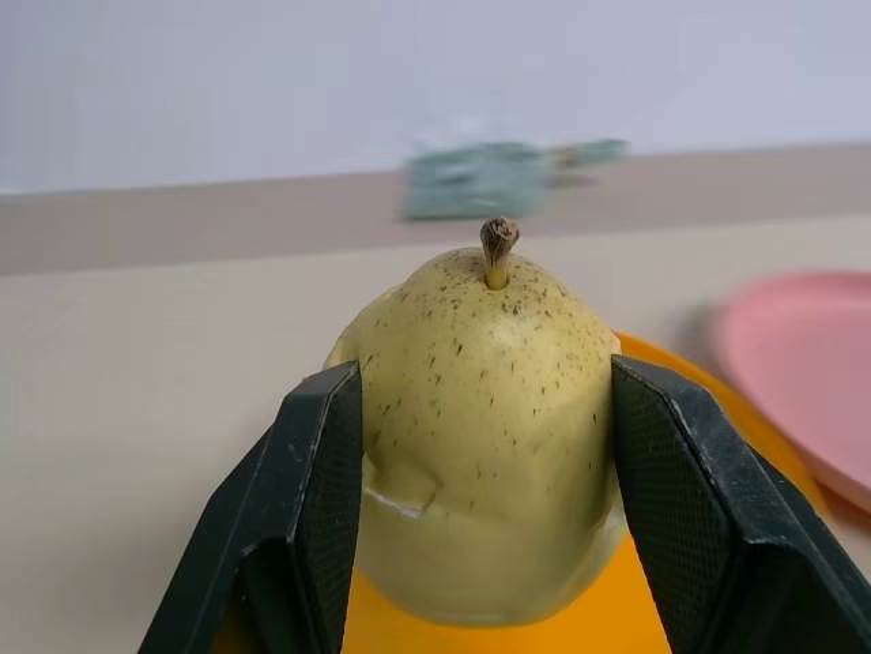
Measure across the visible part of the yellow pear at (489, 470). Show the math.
Real size ~ 7.0 cm
Edges: (455, 249), (513, 623)
Size in the image = sqrt((513 - 455)**2 + (623 - 249)**2) = 378 px
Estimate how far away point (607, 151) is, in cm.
50.8
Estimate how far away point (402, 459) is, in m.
0.091
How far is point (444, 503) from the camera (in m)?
0.088
